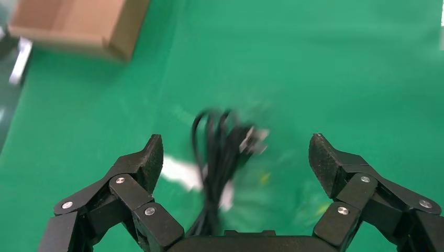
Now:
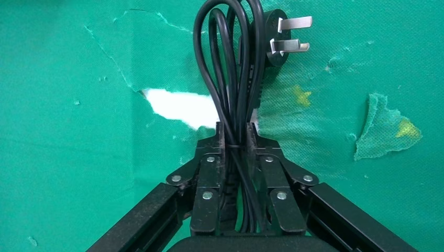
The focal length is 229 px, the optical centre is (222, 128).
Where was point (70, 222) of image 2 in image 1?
out of view
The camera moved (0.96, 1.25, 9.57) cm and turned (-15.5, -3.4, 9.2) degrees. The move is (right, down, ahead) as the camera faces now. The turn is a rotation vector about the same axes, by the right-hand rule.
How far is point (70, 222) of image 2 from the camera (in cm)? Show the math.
Match in image 1: out of view, so can't triangulate
Depth by eye ≈ 28.2 cm
